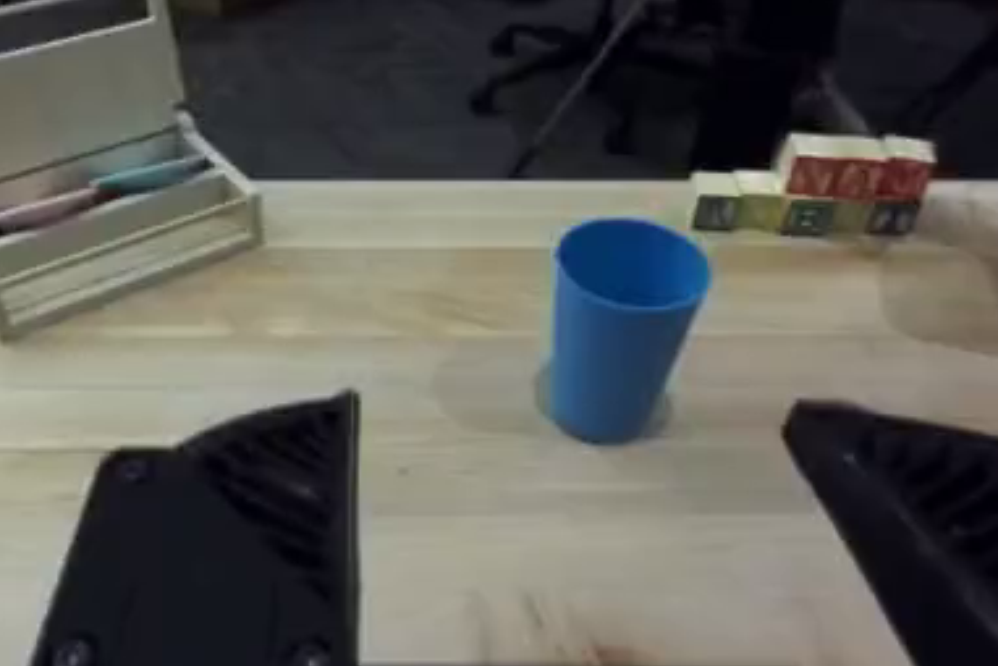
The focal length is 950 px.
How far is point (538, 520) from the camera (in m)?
0.472
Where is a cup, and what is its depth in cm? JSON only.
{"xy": [622, 329], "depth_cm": 44.7}
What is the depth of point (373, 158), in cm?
249.3
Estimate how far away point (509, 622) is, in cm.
43.0
